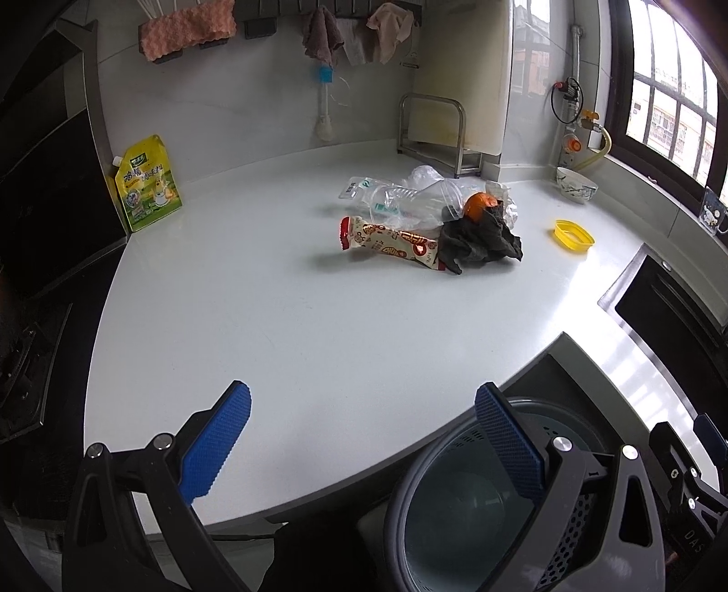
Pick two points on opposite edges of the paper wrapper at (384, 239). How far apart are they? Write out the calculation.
Actual size ≈ 10.8 cm
Edges: (340, 230), (437, 251)
Apparent size = √((437 - 340)² + (251 - 230)²) = 99 px
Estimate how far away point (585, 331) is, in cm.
23.1
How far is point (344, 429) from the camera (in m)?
0.18
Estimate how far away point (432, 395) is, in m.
0.20
